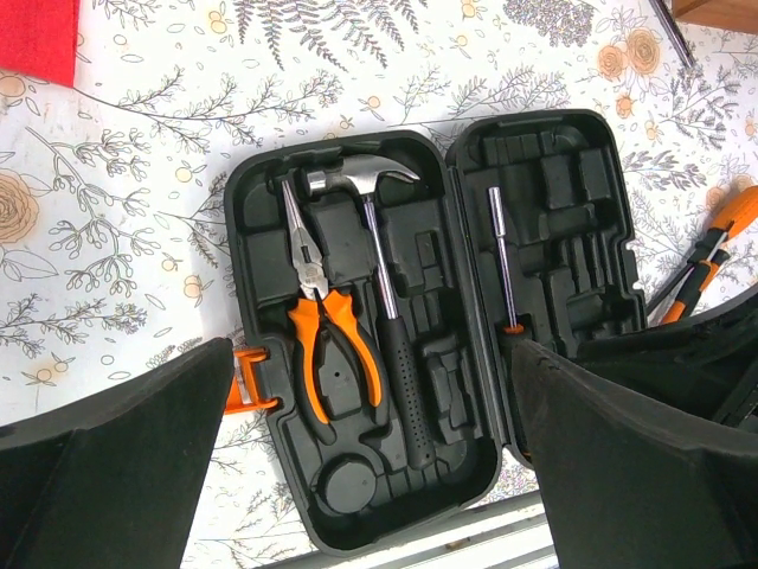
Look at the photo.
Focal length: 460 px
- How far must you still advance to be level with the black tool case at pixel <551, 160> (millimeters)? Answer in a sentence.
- Moving straight along its axis, the tool tip reaches the level of the black tool case at pixel <551, 160> after 209mm.
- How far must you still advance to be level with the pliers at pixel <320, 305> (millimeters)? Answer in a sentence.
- Moving straight along its axis, the tool tip reaches the level of the pliers at pixel <320, 305> after 95mm.
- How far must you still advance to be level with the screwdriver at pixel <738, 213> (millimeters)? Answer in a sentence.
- Moving straight along its axis, the tool tip reaches the level of the screwdriver at pixel <738, 213> after 246mm.
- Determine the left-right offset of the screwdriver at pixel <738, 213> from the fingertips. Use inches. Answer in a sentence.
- With respect to the gripper tips, the lateral displacement of the screwdriver at pixel <738, 213> is 13.3in to the right.
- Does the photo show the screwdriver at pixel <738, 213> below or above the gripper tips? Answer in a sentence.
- The screwdriver at pixel <738, 213> appears above the gripper tips in the photo.
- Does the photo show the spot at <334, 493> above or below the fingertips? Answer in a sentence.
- The spot at <334, 493> appears below the fingertips in the photo.
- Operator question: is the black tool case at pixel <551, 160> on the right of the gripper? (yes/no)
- Yes.
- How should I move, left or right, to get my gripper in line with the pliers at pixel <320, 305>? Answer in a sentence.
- With respect to the fingers, the pliers at pixel <320, 305> is located on the left.
